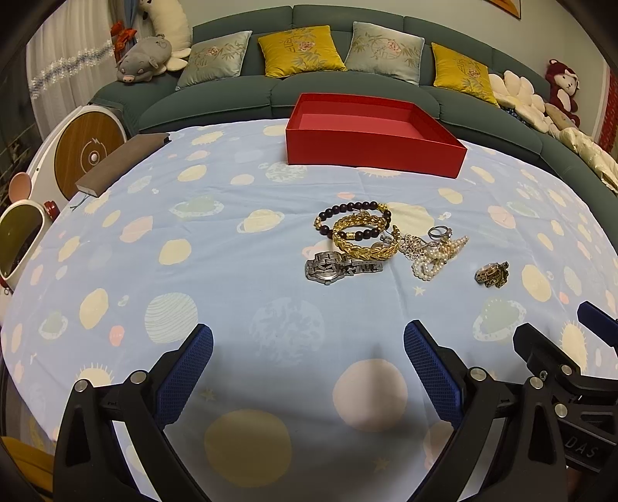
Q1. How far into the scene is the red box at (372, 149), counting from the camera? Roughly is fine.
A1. 264mm.

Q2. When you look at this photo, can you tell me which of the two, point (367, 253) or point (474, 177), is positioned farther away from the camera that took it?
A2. Point (474, 177).

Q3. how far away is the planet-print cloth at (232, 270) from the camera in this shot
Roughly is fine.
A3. 186mm.

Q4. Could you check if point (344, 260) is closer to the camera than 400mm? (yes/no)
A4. Yes.

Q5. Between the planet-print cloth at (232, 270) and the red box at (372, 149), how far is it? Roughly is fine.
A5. 215mm.

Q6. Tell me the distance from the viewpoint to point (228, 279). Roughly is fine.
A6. 180mm.

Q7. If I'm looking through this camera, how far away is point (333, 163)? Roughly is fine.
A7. 285mm.

